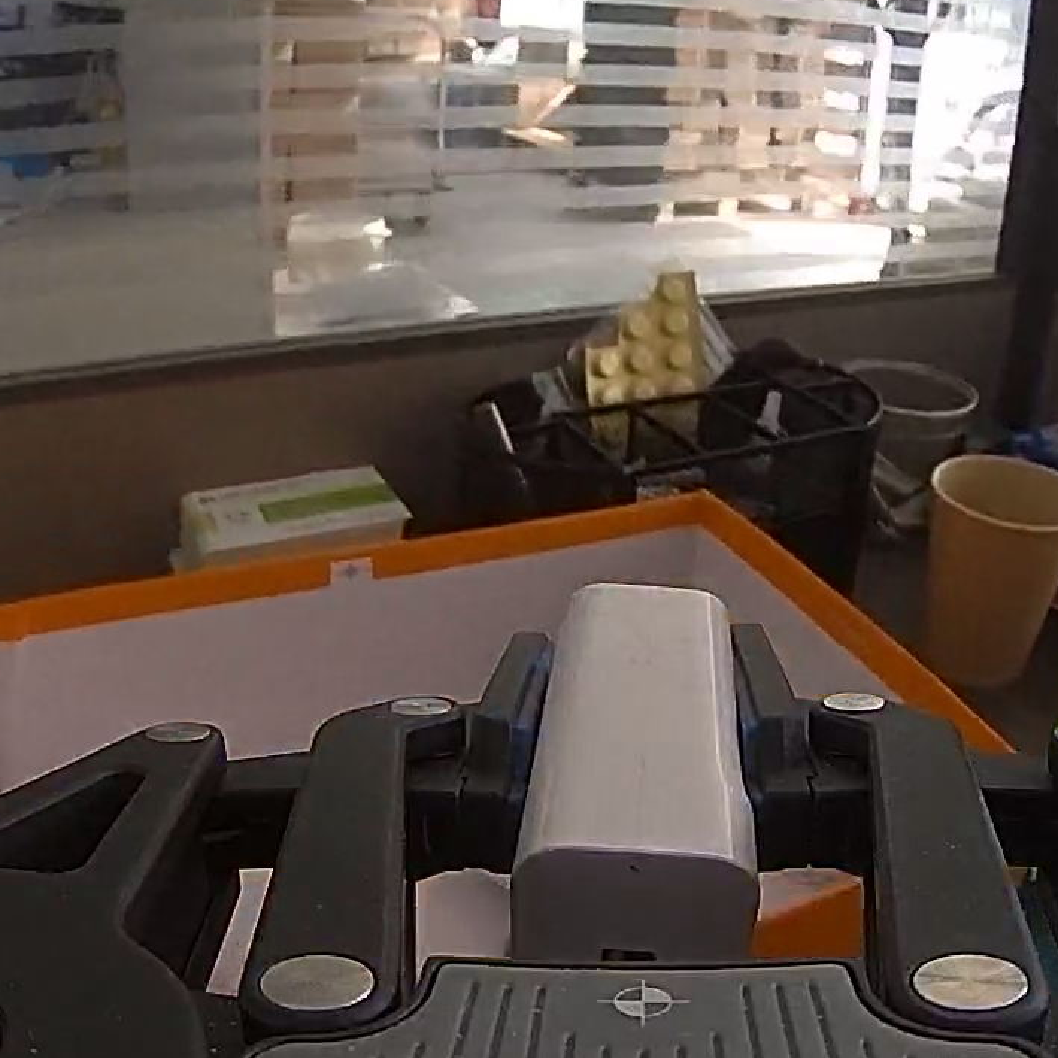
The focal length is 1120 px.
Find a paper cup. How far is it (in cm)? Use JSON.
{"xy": [997, 585], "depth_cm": 47.8}
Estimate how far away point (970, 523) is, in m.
0.474
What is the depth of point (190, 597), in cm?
34.6
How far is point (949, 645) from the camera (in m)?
0.502
